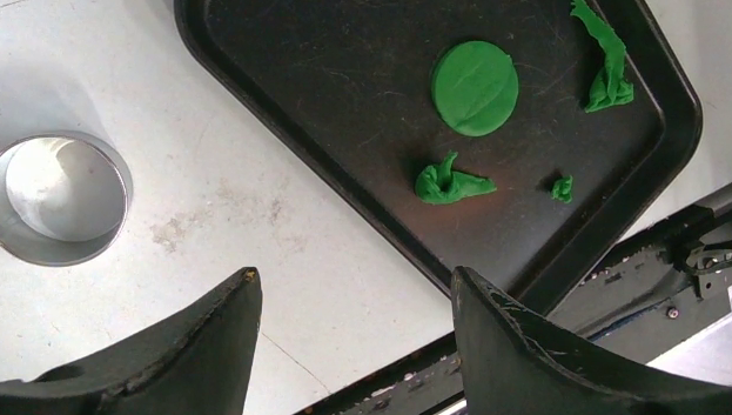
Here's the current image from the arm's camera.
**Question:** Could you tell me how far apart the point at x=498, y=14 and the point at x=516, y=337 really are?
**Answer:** As the crow flies, the point at x=498, y=14 to the point at x=516, y=337 is 301 mm.

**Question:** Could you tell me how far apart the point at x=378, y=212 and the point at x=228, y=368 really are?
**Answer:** As the crow flies, the point at x=378, y=212 to the point at x=228, y=368 is 244 mm.

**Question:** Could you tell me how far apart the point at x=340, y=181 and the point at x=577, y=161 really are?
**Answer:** As the crow flies, the point at x=340, y=181 to the point at x=577, y=161 is 192 mm.

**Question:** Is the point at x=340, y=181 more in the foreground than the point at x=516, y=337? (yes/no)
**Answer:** no

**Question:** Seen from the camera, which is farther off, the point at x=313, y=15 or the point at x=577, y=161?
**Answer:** Measured from the camera, the farther of the point at x=313, y=15 and the point at x=577, y=161 is the point at x=577, y=161.

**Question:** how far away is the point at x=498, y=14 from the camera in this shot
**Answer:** The scene depth at the point at x=498, y=14 is 342 mm.

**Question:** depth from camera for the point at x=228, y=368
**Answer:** The image puts the point at x=228, y=368 at a depth of 111 mm.

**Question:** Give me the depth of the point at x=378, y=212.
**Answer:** The image puts the point at x=378, y=212 at a depth of 349 mm.

